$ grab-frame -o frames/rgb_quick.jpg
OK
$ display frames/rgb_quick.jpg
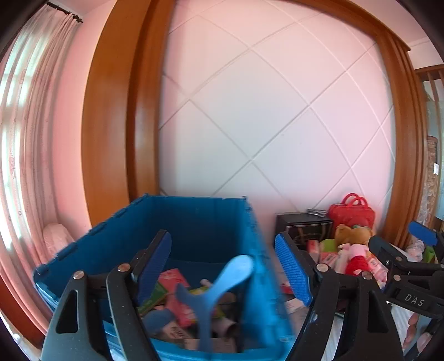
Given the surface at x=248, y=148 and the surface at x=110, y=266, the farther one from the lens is the surface at x=248, y=148.
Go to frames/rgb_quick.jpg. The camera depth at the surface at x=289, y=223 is 684 millimetres.
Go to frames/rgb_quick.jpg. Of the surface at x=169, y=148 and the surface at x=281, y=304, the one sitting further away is the surface at x=169, y=148.
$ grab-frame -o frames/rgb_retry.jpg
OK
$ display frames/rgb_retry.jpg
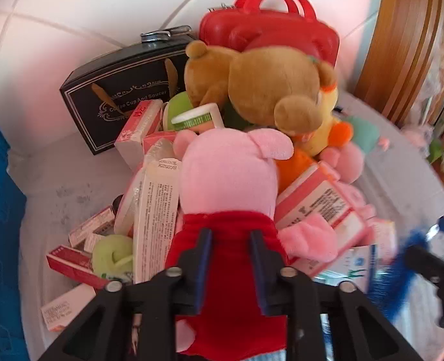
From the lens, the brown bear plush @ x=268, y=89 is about 169 millimetres away.
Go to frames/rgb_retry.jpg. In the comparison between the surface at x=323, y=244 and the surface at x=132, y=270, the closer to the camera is the surface at x=323, y=244.
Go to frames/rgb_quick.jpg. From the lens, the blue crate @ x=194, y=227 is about 648 millimetres away.
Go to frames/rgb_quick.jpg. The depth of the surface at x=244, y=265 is 293 millimetres.
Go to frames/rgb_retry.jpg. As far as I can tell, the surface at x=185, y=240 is 119 millimetres from the camera.
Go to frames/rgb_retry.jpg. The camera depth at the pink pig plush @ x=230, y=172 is 131 millimetres.
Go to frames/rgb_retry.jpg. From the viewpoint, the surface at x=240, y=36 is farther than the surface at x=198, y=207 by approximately 146 millimetres.
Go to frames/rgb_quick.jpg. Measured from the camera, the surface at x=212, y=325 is 282 millimetres away.
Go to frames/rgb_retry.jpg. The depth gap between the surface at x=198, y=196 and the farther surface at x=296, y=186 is 45 millimetres.
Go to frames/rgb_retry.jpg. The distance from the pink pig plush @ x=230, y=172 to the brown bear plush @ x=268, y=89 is 98 millimetres.
